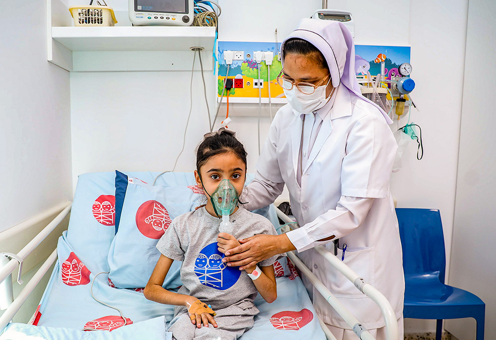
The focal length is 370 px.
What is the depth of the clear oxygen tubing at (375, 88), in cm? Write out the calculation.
Endpoints: (380, 73), (384, 111)
Actual size ≈ 22.5 cm
Size in the image = √((384 − 380)² + (111 − 73)²) = 38 px
Depth = focal length × actual size ÷ size in the image = 370 × 22.5 ÷ 38 = 219.1 cm
